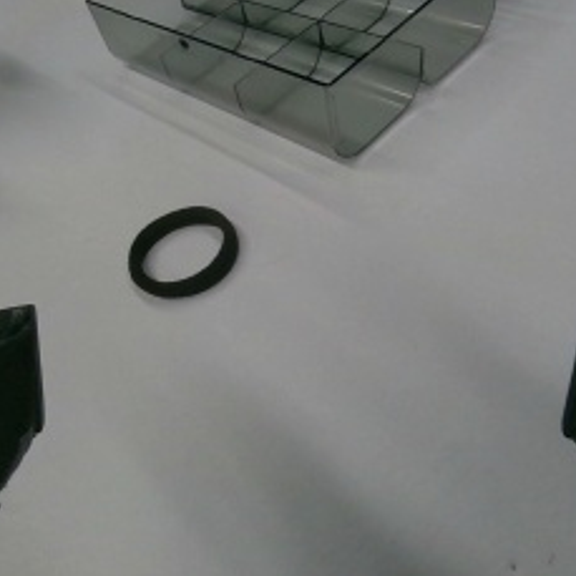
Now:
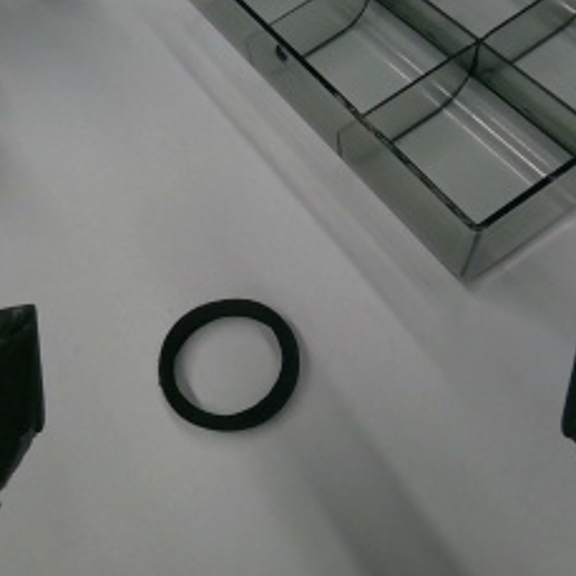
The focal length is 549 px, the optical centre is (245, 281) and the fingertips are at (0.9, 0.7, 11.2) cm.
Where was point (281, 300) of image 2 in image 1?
[217, 205]
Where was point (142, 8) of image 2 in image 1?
[82, 75]
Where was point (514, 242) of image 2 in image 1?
[371, 129]
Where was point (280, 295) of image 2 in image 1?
[216, 203]
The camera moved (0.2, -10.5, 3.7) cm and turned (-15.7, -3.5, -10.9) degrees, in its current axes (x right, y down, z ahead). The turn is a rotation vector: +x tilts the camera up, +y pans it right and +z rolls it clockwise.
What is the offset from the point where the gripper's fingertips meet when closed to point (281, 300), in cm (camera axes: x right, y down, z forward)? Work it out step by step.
Same point in image 1: (217, 205)
Lens distortion: small
With the camera's turn undone = (217, 205) rotated by (15.7, 3.5, 10.9) degrees = (281, 41)
Disparity in y = 41 - 300 = -259 px
Pixels from centre = 41 - 281 = -240 px
Depth = (focal length · move down - pixels from centre · move ahead) / disparity = (549 · (-10.5) - (-240) · 3.7) / (-259) = (-5764.5 - (-888)) / (-259) = -4876.5 / (-259) = 18.8 cm
Right of the camera = (x - centre x) · depth / focal length = (281 - 245) · 18.8 / 549 = 1.2 cm
Down from the camera = (y - centre y) · depth / focal length = (300 - 281) · 18.8 / 549 = 0.7 cm
From the fingertips = (right, down, depth) - fingertips = (1.2, 0.7, 18.8) - (0.9, 0.7, 11.2) = (0.3, 0.0, 7.6) cm
Would closing now pinch that exact spot? no
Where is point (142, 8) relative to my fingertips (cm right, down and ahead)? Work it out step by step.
Same point in image 1: (82, 75)
Lens distortion: small
With the camera's turn undone = (82, 75) rotated by (15.7, 3.5, 10.9) degrees = (157, -146)
Disparity in y = -146 - 8 = -154 px
Pixels from centre = -146 - 281 = -427 px
Depth = (focal length · move down - pixels from centre · move ahead) / disparity = (549 · (-10.5) - (-427) · 3.7) / (-154) = (-5764.5 - (-1579.9)) / (-154) = -4184.6 / (-154) = 27.2 cm
Right of the camera = (x - centre x) · depth / focal length = (142 - 245) · 27.2 / 549 = -5.1 cm
Down from the camera = (y - centre y) · depth / focal length = (8 - 281) · 27.2 / 549 = -13.5 cm
From the fingertips = (right, down, depth) - fingertips = (-5.1, -13.5, 27.2) - (0.9, 0.7, 11.2) = (-6.0, -14.2, 16.0) cm
Would closing now pinch that exact spot? no
